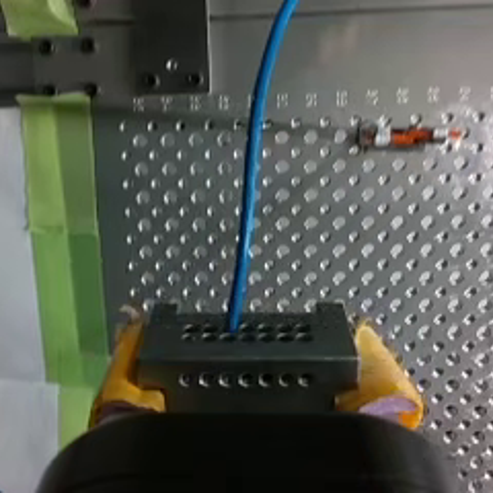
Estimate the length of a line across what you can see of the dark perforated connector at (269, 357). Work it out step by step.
Physical size ≈ 4.2 cm
Opposite edges: (138, 357), (356, 357)
Size in the image = 356 - 138 = 218 px
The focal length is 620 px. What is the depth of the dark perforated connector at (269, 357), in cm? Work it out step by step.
Depth = focal length · physical size / size in the image = 620 · 4.2 / 218 = 11.9 cm
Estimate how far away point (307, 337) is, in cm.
12.4
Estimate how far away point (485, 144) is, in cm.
41.5
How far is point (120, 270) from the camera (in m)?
0.455
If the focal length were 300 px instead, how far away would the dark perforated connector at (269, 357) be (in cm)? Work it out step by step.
Depth = focal length · physical size / size in the image = 300 · 4.2 / 218 = 5.8 cm
